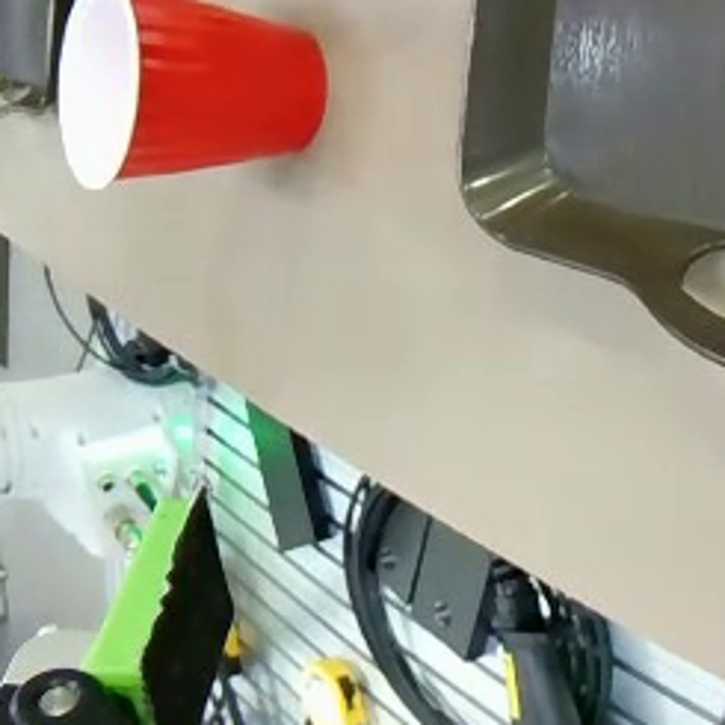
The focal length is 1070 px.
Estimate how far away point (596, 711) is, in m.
0.569
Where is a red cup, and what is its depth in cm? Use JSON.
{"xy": [176, 84], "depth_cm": 44.3}
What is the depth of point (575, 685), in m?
0.563
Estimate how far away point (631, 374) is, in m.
0.367
